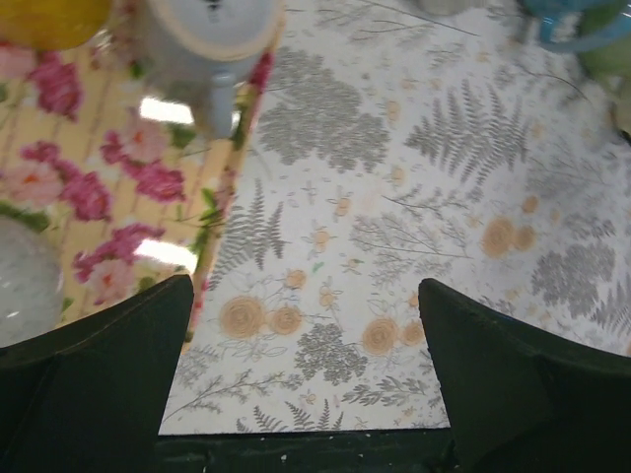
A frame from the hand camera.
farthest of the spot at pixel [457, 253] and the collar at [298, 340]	Not in view.
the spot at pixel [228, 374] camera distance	34.2 centimeters.
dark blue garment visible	No.
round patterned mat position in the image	Not in the image.
